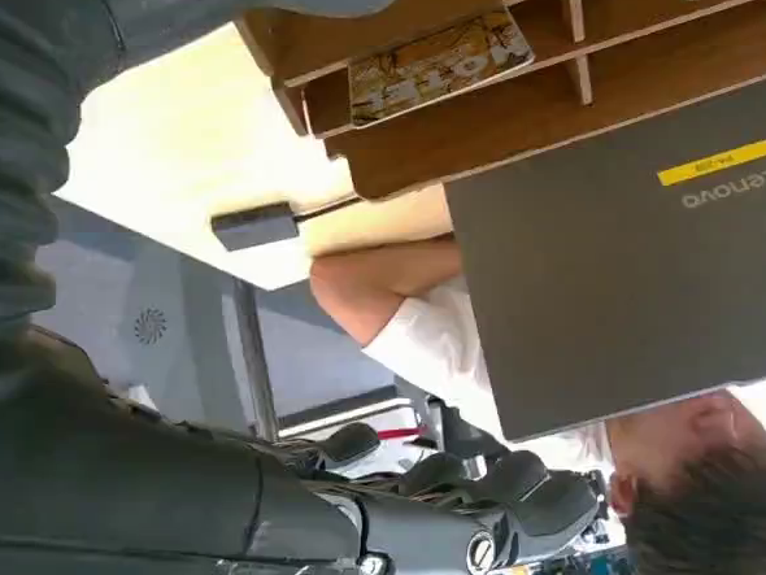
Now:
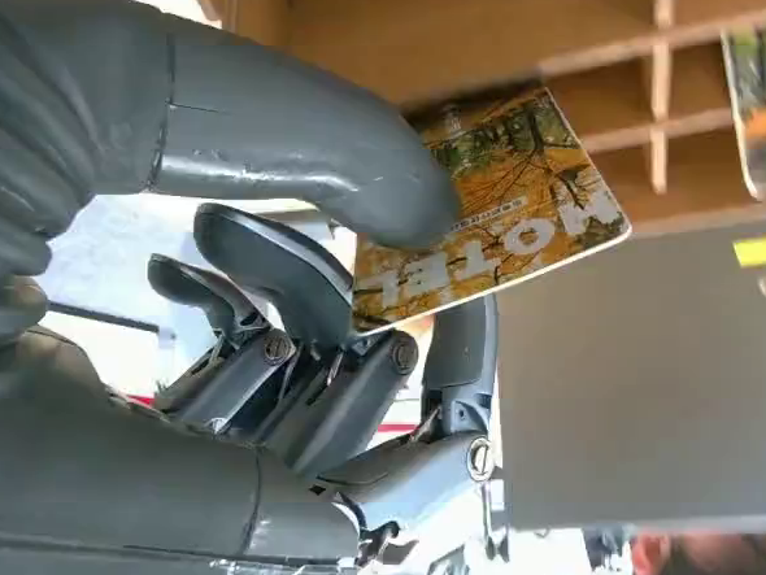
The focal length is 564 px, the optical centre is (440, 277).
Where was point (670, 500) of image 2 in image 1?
[638, 384]
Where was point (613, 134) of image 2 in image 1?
[547, 60]
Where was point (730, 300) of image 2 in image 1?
[660, 217]
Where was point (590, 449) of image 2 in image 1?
[565, 358]
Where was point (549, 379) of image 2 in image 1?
[521, 309]
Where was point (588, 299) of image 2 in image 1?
[542, 237]
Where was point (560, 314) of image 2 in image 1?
[520, 255]
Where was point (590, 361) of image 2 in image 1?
[552, 288]
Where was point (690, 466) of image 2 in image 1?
[649, 354]
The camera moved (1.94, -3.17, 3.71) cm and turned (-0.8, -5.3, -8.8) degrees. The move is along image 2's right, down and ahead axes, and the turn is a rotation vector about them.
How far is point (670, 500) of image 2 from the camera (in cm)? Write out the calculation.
In image 1: (638, 384)
Lens distortion: small
With the camera's turn undone = (638, 384) rotated by (0.8, 5.3, 8.8) degrees = (679, 414)
Parallax in y = 414 - 500 = -86 px
Pixels from centre = 414 - 277 = 137 px
Depth = (focal length * move down - pixels from centre * move ahead) / parallax = (564 * (-3.17) - 137 * 3.71) / (-86) = (-1787.88 - 508.27) / (-86) = -2296.15 / (-86) = 26.7 cm
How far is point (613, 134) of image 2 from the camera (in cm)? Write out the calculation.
In image 1: (547, 60)
Lens distortion: small
With the camera's turn undone = (547, 60) rotated by (0.8, 5.3, 8.8) degrees = (637, 69)
Parallax in y = 69 - 134 = -65 px
Pixels from centre = 69 - 277 = -208 px
Depth = (focal length * move down - pixels from centre * move ahead) / parallax = (564 * (-3.17) - (-208) * 3.71) / (-65) = (-1787.88 - (-771.68)) / (-65) = -1016.2 / (-65) = 15.6 cm
